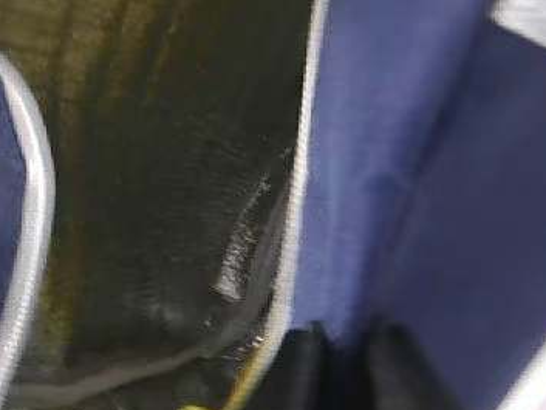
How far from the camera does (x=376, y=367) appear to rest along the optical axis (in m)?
0.10

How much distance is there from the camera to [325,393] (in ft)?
0.33

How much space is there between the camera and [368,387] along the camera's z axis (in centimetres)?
10.0

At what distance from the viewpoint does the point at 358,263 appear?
10.7 cm

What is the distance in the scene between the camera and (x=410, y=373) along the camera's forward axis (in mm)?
98
